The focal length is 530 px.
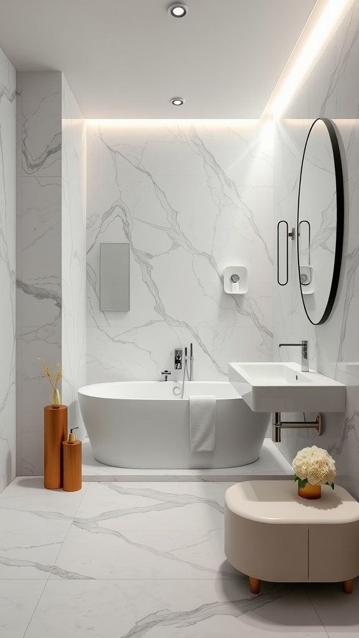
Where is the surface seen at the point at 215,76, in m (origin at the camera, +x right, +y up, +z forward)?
(0.25, 1.71, 3.71)

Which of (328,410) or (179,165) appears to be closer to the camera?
(328,410)

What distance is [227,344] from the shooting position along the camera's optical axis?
4.61 metres

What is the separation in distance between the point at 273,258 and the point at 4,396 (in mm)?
2521

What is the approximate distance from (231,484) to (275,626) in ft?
4.99

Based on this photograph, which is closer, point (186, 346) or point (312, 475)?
point (312, 475)

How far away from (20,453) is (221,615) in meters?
2.09

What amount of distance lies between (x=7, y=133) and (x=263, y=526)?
2.85m

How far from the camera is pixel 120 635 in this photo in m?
1.90

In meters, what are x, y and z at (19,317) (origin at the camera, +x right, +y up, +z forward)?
(-1.11, 0.01, 3.65)

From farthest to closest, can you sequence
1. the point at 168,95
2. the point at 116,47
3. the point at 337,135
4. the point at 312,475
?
1. the point at 168,95
2. the point at 116,47
3. the point at 337,135
4. the point at 312,475

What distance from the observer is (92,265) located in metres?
4.64

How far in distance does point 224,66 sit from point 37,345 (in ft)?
7.53

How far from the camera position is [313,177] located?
10.4ft

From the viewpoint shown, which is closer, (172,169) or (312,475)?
(312,475)

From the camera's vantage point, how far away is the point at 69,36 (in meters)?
3.19

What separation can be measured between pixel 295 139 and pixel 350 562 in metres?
2.76

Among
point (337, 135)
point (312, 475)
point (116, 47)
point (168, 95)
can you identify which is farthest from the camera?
point (168, 95)

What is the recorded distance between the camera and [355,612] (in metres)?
2.07

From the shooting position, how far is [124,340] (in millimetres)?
4605

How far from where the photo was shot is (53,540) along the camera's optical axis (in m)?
2.69

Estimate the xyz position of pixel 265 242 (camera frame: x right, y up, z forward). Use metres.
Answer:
(0.75, 0.67, 4.61)

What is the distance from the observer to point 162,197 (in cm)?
461
